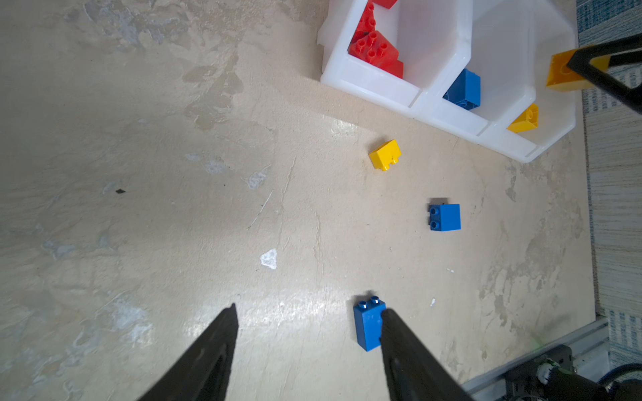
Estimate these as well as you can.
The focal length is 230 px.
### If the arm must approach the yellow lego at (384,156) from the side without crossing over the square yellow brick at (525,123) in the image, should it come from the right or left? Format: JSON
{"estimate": "left"}

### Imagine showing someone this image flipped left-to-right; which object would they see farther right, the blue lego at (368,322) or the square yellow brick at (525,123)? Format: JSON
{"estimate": "the blue lego"}

